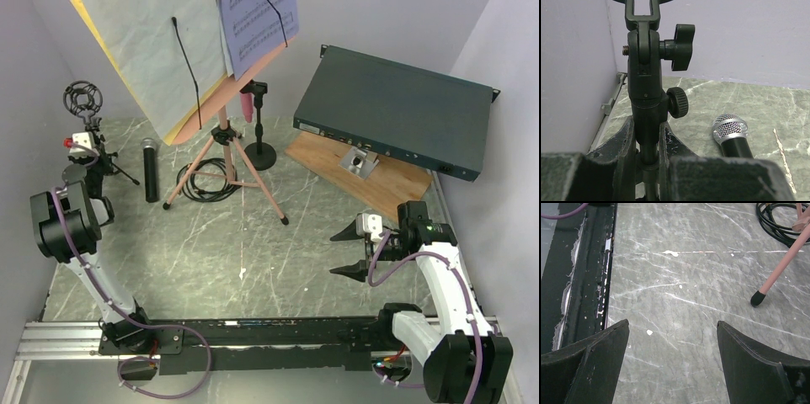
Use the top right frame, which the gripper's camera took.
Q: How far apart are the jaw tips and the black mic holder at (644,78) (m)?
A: About 0.048 m straight-line.
